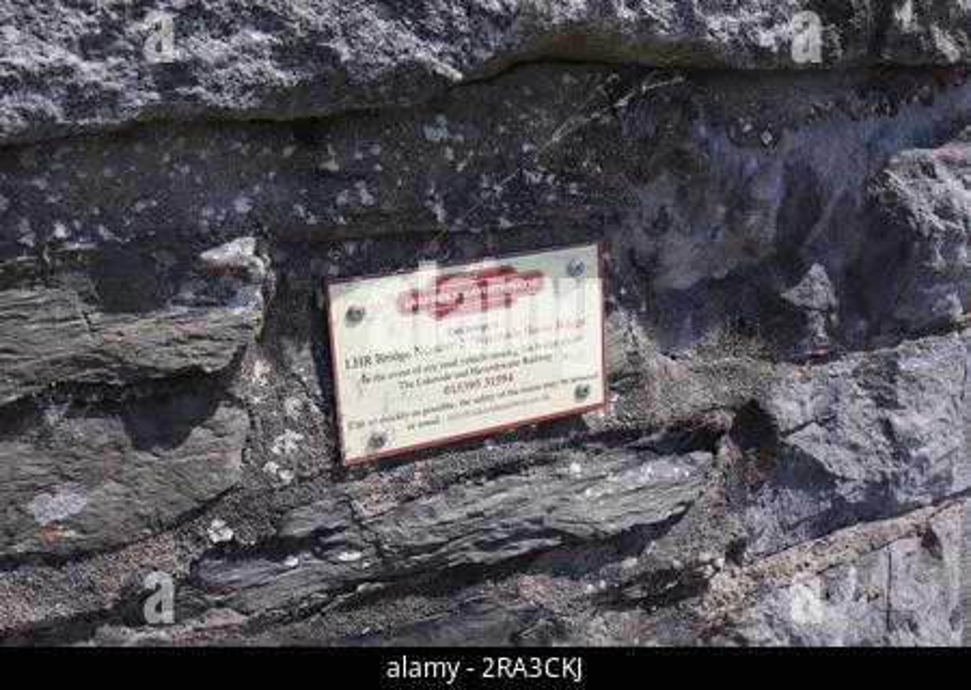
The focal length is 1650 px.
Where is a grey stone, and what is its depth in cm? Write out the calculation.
Pixel: (462, 529)
Edge pixels: (195, 598), (704, 468)
Size in pixels = sqrt((704 - 195)^2 + (598 - 468)^2) = 525 px
Physical size: about 42.0 cm
Distance from the camera = focal length * physical size / size in pixels = 1650 * 42.0 / 525 = 132.0 cm
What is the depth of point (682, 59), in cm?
126.8
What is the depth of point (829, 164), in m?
1.389
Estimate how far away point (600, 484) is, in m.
1.363
